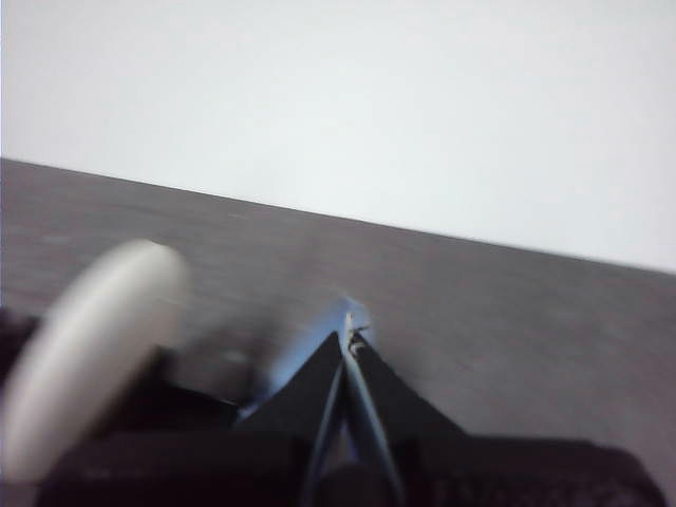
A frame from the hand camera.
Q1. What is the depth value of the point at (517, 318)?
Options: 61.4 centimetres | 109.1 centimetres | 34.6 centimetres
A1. 61.4 centimetres

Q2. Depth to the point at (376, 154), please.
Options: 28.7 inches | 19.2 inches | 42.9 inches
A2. 28.7 inches

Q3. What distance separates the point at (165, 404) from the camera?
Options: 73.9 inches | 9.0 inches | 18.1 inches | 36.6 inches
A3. 18.1 inches

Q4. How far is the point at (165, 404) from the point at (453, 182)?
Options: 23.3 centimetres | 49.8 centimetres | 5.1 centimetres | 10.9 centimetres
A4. 49.8 centimetres

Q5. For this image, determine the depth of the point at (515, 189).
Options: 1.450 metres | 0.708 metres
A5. 0.708 metres

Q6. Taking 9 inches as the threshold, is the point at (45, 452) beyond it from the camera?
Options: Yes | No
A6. Yes

